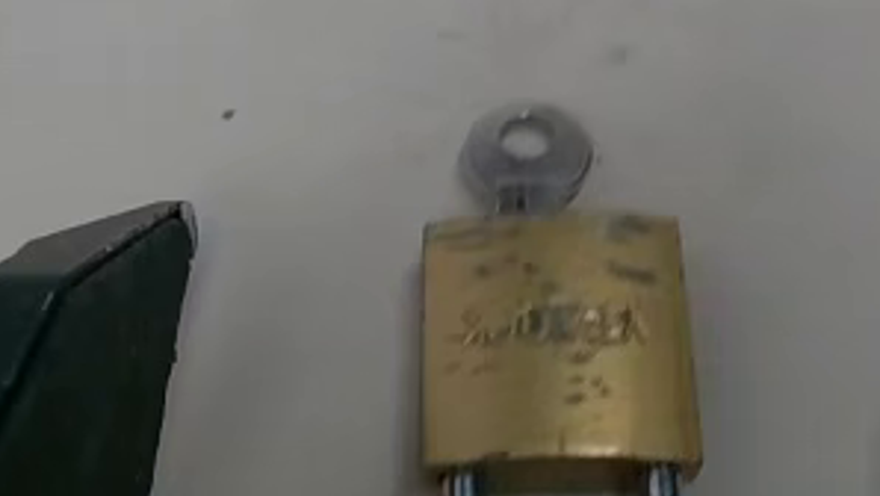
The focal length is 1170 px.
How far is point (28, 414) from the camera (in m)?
0.067
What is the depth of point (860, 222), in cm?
10.6
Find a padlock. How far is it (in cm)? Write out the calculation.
Position in the image: (559, 352)
Opposite edges: (423, 407), (695, 407)
Apparent size = 695 - 423 = 272 px
True size ≈ 2.1 cm
Distance = focal length × true size / apparent size = 1170 × 2.1 / 272 = 9.0 cm
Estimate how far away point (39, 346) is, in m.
0.070
